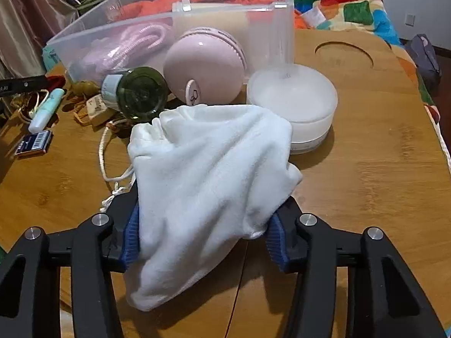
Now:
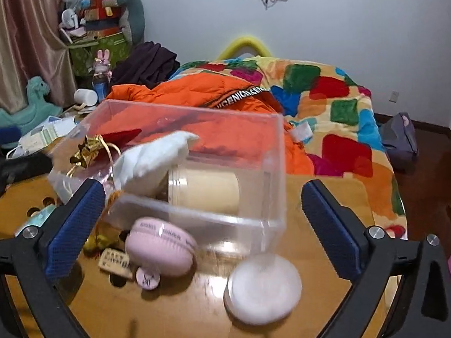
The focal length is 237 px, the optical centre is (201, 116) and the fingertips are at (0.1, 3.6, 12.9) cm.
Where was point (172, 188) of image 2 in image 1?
[176, 14]
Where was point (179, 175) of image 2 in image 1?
[182, 5]
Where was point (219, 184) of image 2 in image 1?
[225, 10]
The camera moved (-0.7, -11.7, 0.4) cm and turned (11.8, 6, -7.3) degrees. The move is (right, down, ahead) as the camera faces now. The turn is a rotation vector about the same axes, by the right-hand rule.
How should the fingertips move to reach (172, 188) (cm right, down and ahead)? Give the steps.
In image 1: (176, 14)
Lens distortion: too large to triangulate
Depth by eye ≈ 20.0 cm
Right of the camera ≈ -2.5 cm
Down from the camera ≈ 6.4 cm
From the fingertips = (right, down, depth) − fingertips = (-2.5, 6.4, 20.0) − (0.1, 3.6, 12.9) = (-2.6, 2.8, 7.1) cm
Between the fingers? no
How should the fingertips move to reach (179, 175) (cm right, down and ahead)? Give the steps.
In image 1: (182, 5)
Lens distortion: too large to triangulate
Depth by eye ≈ 21.0 cm
Right of the camera ≈ -2.0 cm
Down from the camera ≈ 5.4 cm
From the fingertips = (right, down, depth) − fingertips = (-2.0, 5.4, 21.0) − (0.1, 3.6, 12.9) = (-2.1, 1.8, 8.1) cm
Between the fingers? no
